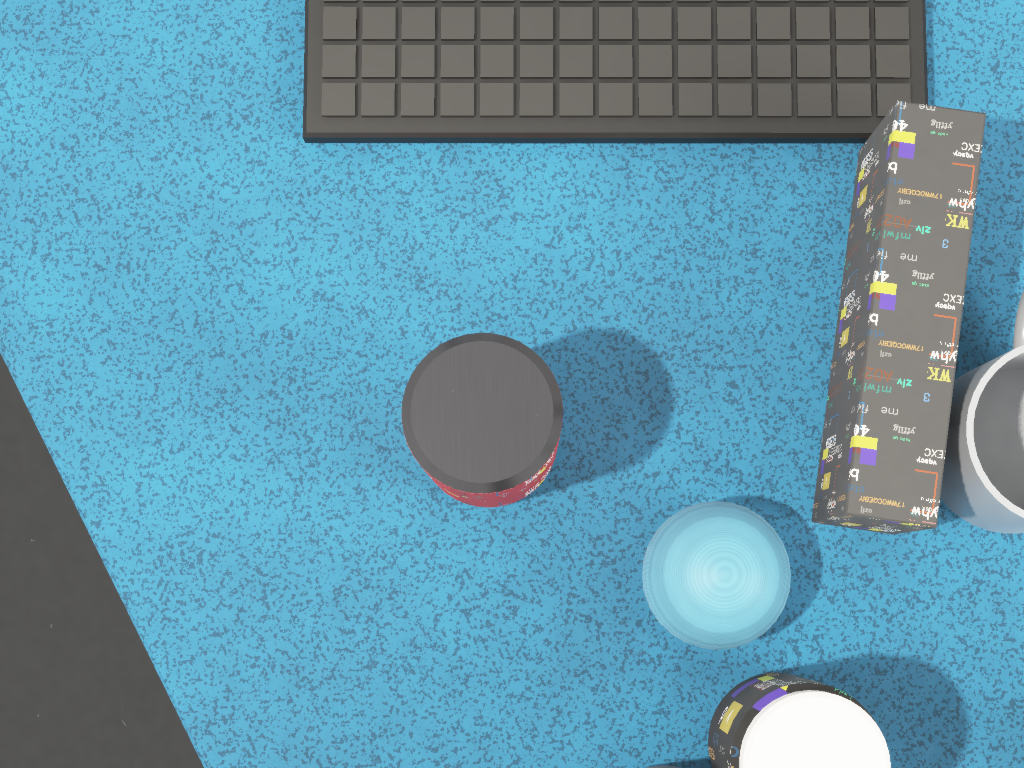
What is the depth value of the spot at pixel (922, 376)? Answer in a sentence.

The spot at pixel (922, 376) is at a depth of 71.3 centimetres.

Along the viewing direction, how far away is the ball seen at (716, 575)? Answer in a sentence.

The camera sees the ball seen at (716, 575) at a depth of 72.3 centimetres.

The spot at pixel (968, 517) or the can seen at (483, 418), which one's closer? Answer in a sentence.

Between the can seen at (483, 418) and the spot at pixel (968, 517), the lens is nearest to the can seen at (483, 418).

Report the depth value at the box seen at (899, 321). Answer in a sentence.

The box seen at (899, 321) sits 71.6 centimetres from the camera.

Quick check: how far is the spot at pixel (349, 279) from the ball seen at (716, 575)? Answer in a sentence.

A string stretched from the spot at pixel (349, 279) to the ball seen at (716, 575) would measure 23.0 centimetres.

